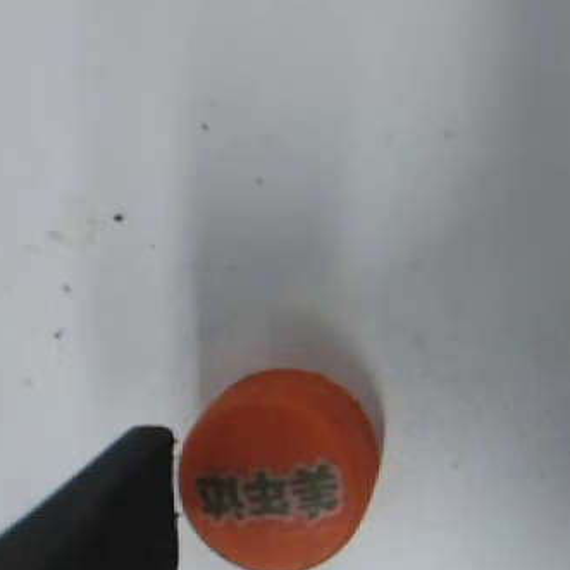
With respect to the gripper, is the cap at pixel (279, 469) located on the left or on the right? left
